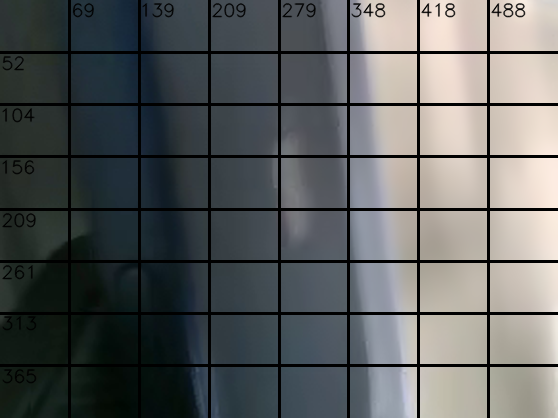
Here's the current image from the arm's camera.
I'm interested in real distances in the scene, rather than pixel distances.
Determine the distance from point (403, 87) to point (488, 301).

Best guess: 0.092 m.

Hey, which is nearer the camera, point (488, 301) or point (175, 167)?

Closer: point (175, 167)

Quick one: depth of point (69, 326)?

About 0.067 m from the camera.

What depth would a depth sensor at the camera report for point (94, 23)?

It's 0.067 m away.

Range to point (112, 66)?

0.067 m, roughly.

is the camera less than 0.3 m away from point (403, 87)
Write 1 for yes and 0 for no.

1

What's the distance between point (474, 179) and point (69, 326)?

Best guess: 0.186 m.

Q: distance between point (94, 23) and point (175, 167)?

Estimated: 0.014 m.

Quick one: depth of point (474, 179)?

Somewhere near 0.234 m.

